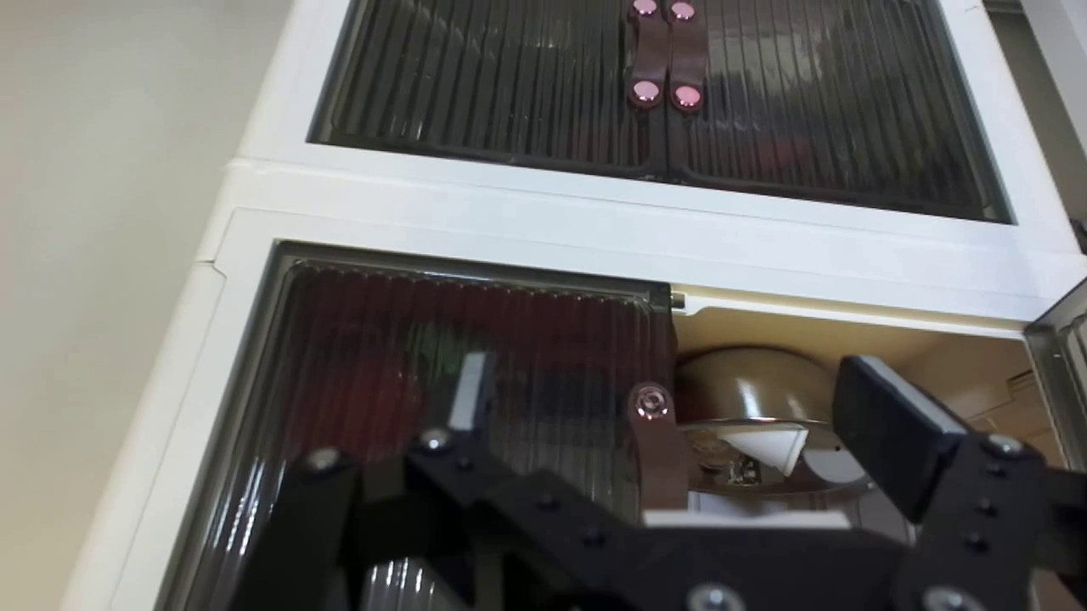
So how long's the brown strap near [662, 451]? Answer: 5.5cm
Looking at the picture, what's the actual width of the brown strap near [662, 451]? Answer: 2.2cm
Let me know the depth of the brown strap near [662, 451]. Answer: 26.4cm
